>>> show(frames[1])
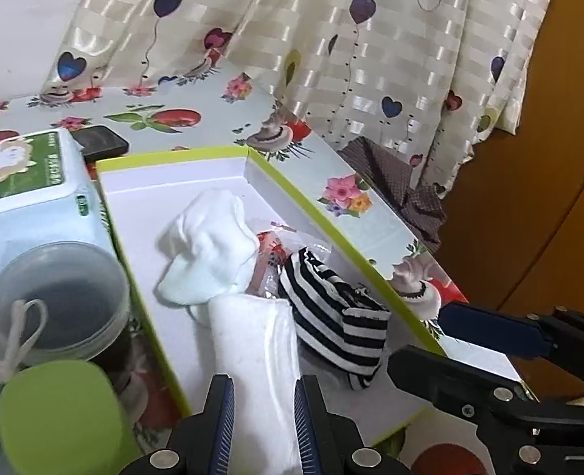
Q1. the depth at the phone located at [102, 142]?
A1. The distance between the lens and the phone located at [102, 142] is 36.2 centimeters.

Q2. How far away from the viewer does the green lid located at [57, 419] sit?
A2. The green lid located at [57, 419] lies at roughly 9.9 centimeters from the camera.

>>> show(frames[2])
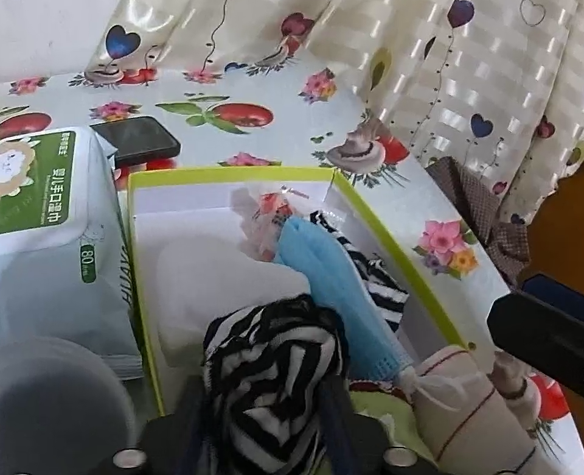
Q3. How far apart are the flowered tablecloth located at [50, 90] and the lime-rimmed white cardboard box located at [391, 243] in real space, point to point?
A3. Measured in 3D, the distance from the flowered tablecloth located at [50, 90] to the lime-rimmed white cardboard box located at [391, 243] is 43.9 centimeters.

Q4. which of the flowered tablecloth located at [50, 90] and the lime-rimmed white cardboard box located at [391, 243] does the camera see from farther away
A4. In terms of distance to the camera, between the flowered tablecloth located at [50, 90] and the lime-rimmed white cardboard box located at [391, 243] the larger belongs to the flowered tablecloth.

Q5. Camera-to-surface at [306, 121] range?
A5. The distance between the lens and the surface at [306, 121] is 40.8 centimeters.

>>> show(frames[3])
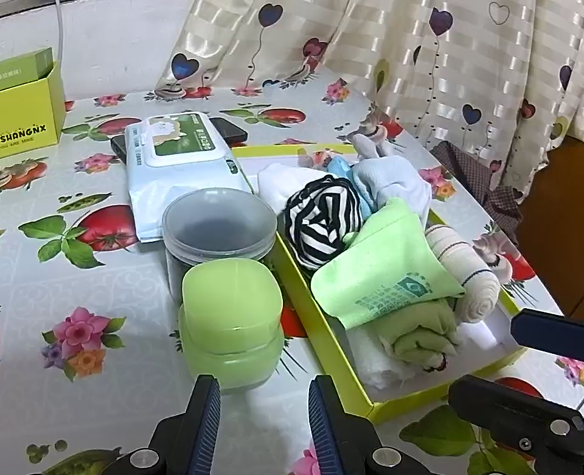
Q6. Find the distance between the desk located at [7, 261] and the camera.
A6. Looking through the camera, the desk located at [7, 261] is about 24.5 centimeters away.

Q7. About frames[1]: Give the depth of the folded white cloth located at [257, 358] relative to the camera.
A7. The folded white cloth located at [257, 358] sits 18.2 centimeters from the camera.

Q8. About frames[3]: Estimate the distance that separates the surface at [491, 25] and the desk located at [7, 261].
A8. From the surface at [491, 25] to the desk located at [7, 261] it is 91.4 centimeters.

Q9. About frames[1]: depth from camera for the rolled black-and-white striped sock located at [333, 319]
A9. The estimated depth of the rolled black-and-white striped sock located at [333, 319] from the camera is 21.4 centimeters.

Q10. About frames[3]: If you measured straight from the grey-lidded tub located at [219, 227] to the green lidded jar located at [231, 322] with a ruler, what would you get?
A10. The real-world distance between the grey-lidded tub located at [219, 227] and the green lidded jar located at [231, 322] is approximately 8.4 centimeters.

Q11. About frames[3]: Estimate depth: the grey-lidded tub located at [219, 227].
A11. The estimated depth of the grey-lidded tub located at [219, 227] from the camera is 23.2 centimeters.

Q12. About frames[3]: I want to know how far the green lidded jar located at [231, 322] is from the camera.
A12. Seen from the camera, the green lidded jar located at [231, 322] lies at a depth of 16.3 centimeters.

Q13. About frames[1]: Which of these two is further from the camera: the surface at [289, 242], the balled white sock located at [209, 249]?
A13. Of the surface at [289, 242] and the balled white sock located at [209, 249], the more remote from the camera is the surface at [289, 242].

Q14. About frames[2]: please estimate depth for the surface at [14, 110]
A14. Looking through the camera, the surface at [14, 110] is about 32.8 centimeters away.

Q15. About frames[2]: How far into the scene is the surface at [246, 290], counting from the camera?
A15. The scene depth at the surface at [246, 290] is 14.0 centimeters.

